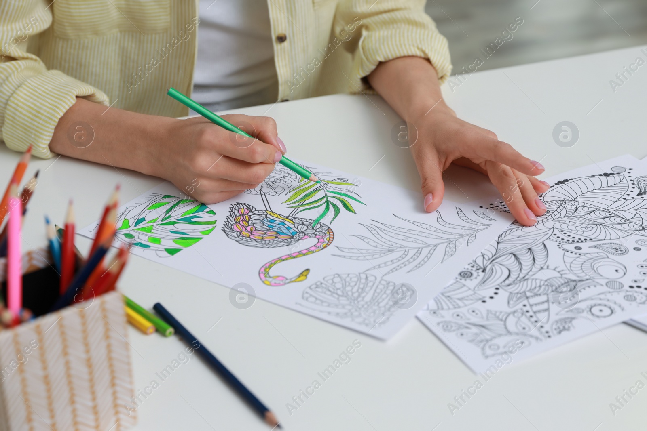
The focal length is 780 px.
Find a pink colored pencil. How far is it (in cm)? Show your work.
Pixel: (14, 255)
Edges: (14, 183), (14, 318)
Size in the image = 318 - 183 = 135 px
Physical size: about 8.2 cm
Distance from the camera = focal length * physical size / size in the image = 780 * 8.2 / 135 = 47.4 cm
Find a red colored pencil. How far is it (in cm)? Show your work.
Pixel: (68, 251)
Edges: (64, 293), (71, 200)
Size in the image = sqrt((71 - 64)^2 + (293 - 200)^2) = 93 px
Physical size: about 6.0 cm
Distance from the camera = focal length * physical size / size in the image = 780 * 6.0 / 93 = 50.3 cm
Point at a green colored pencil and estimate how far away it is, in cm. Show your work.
Pixel: (235, 130)
Edges: (169, 89), (319, 181)
Size in the image = sqrt((319 - 169)^2 + (181 - 89)^2) = 176 px
Physical size: about 17.2 cm
Distance from the camera = focal length * physical size / size in the image = 780 * 17.2 / 176 = 76.2 cm
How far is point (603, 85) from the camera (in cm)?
103.3
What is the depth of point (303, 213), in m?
0.767
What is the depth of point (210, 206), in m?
0.779
